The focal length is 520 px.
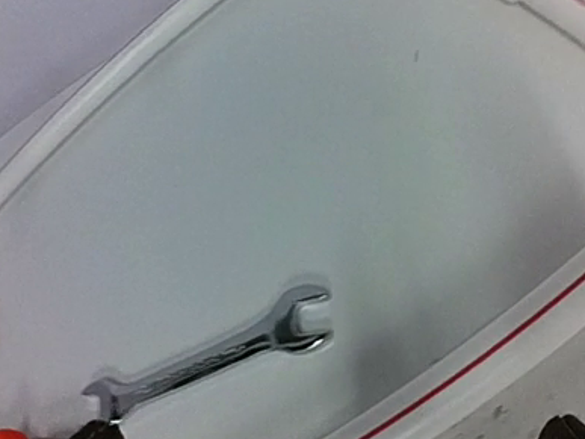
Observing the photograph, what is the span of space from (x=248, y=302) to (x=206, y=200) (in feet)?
0.275

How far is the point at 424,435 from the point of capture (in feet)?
0.654

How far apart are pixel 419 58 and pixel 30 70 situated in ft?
1.491

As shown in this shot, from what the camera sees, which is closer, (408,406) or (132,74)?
(408,406)

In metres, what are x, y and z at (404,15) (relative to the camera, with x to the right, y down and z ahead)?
(0.073, -0.136, 0.322)

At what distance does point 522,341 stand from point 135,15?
482 mm

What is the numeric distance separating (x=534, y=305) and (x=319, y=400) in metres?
0.110

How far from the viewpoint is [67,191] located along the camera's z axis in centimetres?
43.3

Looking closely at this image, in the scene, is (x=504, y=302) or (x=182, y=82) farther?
(x=182, y=82)

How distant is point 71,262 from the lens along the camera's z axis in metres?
0.385

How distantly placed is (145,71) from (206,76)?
8.6 centimetres

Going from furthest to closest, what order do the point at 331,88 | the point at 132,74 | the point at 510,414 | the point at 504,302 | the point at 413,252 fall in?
the point at 132,74, the point at 331,88, the point at 413,252, the point at 504,302, the point at 510,414

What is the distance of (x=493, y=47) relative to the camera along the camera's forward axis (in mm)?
276

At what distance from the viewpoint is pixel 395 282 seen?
0.247 metres

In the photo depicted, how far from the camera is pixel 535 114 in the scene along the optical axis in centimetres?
24.5

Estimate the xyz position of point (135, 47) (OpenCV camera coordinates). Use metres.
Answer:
(-0.146, -0.155, 0.444)

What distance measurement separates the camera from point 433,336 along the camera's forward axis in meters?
0.226

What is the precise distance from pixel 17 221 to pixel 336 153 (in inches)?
13.29

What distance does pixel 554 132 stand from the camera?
236mm

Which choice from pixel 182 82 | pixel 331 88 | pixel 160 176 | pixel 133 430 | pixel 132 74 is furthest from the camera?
pixel 132 74

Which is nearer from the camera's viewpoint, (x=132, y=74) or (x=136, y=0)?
(x=132, y=74)

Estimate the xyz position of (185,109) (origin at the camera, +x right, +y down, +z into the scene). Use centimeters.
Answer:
(-8.4, -8.5, 39.4)

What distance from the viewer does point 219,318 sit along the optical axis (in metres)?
0.291
